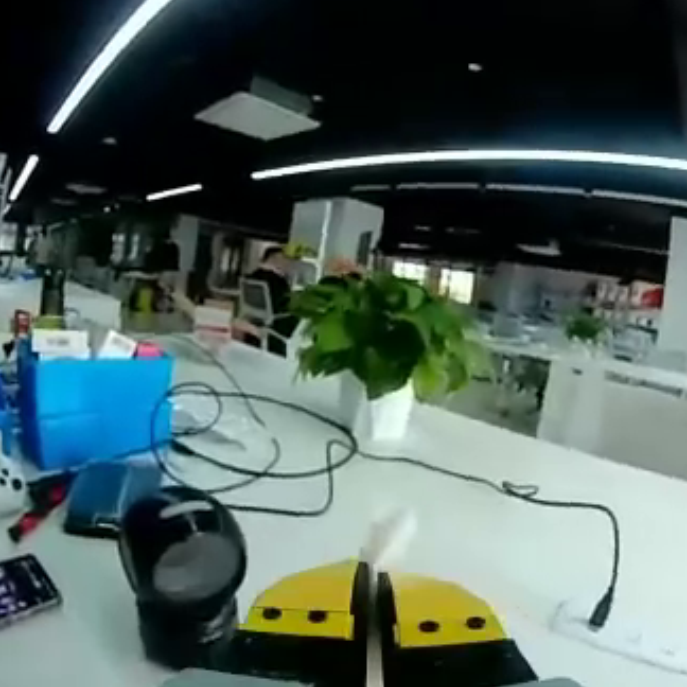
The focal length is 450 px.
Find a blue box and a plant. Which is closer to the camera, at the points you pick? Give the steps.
Blue box: pixel (85, 410), depth ≈ 48.8 cm
Plant: pixel (378, 329), depth ≈ 74.7 cm
Compare the depths: 48.8 < 74.7
Closer to the camera: blue box
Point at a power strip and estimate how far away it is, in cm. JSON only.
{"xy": [647, 643], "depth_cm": 31.2}
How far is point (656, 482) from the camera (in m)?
0.75
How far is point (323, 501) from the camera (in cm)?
56.7
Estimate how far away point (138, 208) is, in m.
5.10
